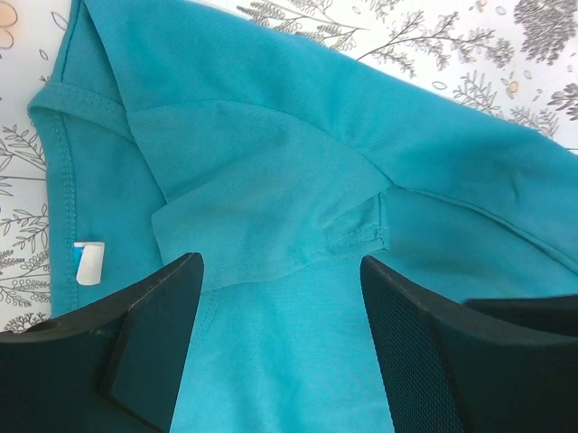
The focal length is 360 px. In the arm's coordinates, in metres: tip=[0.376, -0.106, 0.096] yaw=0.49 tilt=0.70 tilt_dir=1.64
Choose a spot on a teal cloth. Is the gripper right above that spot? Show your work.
Teal cloth: at (209, 133)
Where the gripper would land: (246, 227)
Error right in the image ≈ -0.018 m
Error up in the image ≈ 0.053 m
Image right, in the arm's axes = (cos(yaw), sin(yaw)) = (cos(0.49), sin(0.49)) = (0.882, 0.471)
Image up, in the arm's axes = (-sin(yaw), cos(yaw)) = (-0.471, 0.882)
Move = error right × image right + error up × image up = -0.018 × (0.882, 0.471) + 0.053 × (-0.471, 0.882) = (-0.041, 0.038) m
New position = tip + move = (0.376, -0.106) + (-0.041, 0.038) = (0.335, -0.068) m
Distance to move = √((-0.041)² + 0.038²) = 0.056 m
Lined up (within 0.02 m)? 0.056 ≥ 0.02, so no
